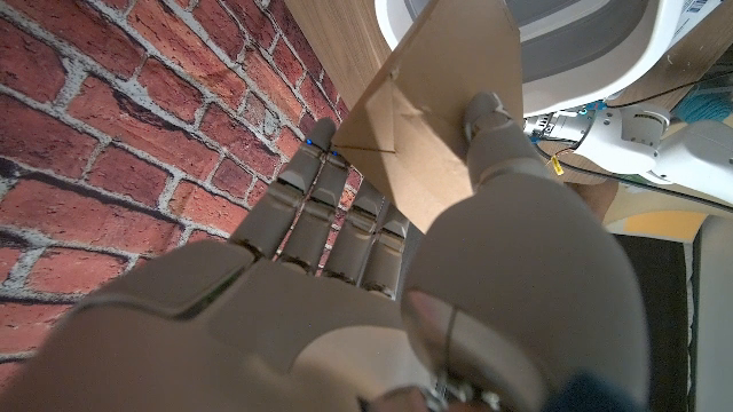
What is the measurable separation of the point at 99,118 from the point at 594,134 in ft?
2.196

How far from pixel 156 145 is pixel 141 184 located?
59mm

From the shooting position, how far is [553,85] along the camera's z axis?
0.300m

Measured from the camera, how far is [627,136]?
34.5 centimetres

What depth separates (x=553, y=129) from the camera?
35.7cm

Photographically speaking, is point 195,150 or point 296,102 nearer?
point 195,150

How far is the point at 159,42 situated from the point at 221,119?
0.123m

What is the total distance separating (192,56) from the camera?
1.366ft

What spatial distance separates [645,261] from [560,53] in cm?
179.8

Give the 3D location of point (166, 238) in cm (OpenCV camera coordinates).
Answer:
(-34.2, 3.7, 42.7)

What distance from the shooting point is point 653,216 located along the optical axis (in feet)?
4.903

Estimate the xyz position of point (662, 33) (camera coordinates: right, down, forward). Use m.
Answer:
(0.236, -0.135, 0.206)

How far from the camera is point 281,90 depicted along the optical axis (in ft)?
1.883

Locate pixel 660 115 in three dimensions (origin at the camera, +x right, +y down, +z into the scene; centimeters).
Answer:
(38.1, -12.2, 33.6)

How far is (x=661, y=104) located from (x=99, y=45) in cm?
86.5

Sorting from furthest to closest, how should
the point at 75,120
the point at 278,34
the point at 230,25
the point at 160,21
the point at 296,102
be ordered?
the point at 296,102 → the point at 278,34 → the point at 230,25 → the point at 160,21 → the point at 75,120

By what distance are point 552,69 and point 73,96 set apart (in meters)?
0.585

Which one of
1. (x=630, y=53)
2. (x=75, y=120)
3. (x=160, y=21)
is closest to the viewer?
(x=630, y=53)

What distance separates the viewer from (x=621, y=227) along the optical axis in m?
1.569

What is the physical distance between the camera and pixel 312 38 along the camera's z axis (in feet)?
1.978

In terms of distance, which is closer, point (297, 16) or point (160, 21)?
point (160, 21)

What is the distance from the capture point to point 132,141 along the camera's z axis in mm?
368

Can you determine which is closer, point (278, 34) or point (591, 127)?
point (591, 127)
